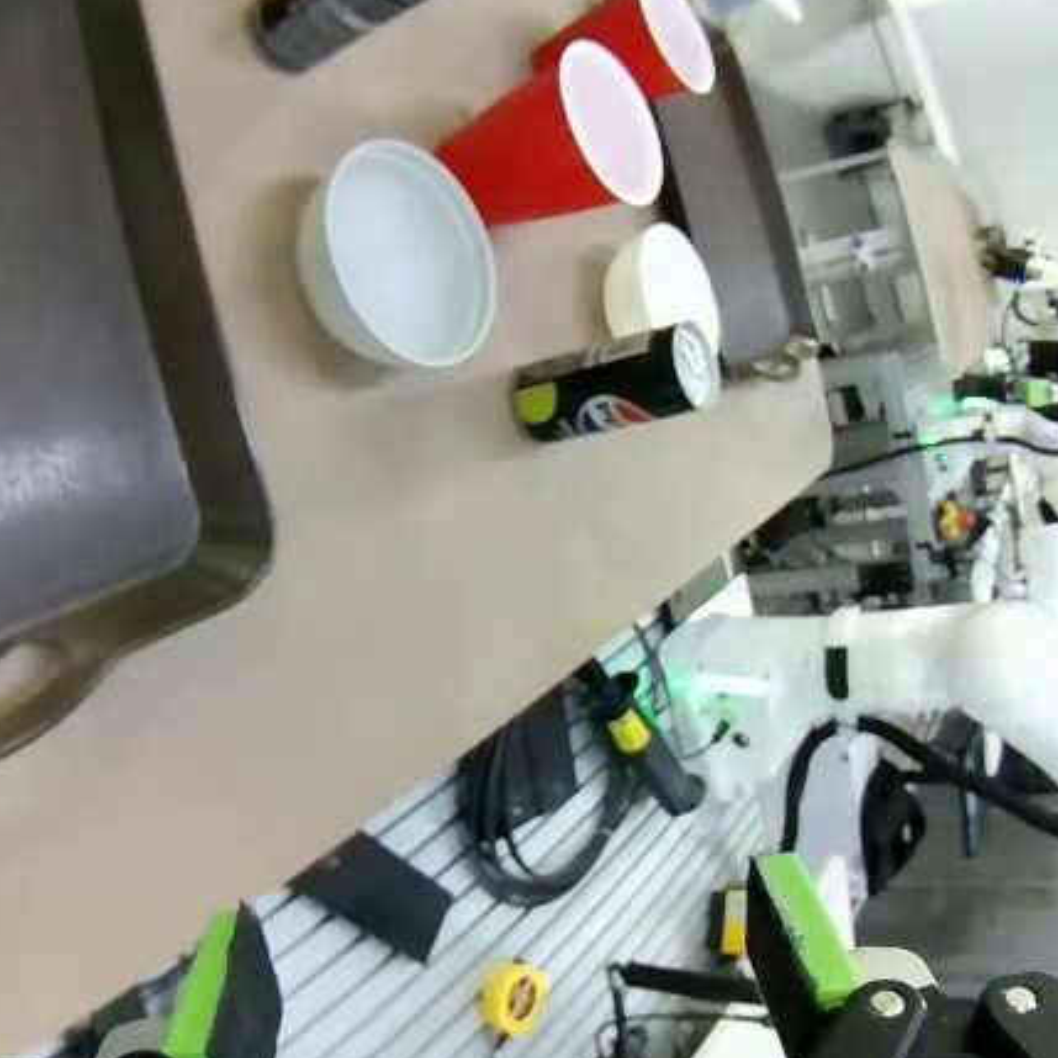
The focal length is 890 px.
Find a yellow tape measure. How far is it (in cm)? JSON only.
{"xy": [514, 995], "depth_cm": 67.3}
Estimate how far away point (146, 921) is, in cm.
31.6
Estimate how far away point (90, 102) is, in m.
0.322
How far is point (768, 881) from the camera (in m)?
0.118
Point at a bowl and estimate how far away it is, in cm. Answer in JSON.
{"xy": [393, 242], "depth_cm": 43.5}
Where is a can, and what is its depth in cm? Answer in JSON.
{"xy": [662, 373], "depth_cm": 44.8}
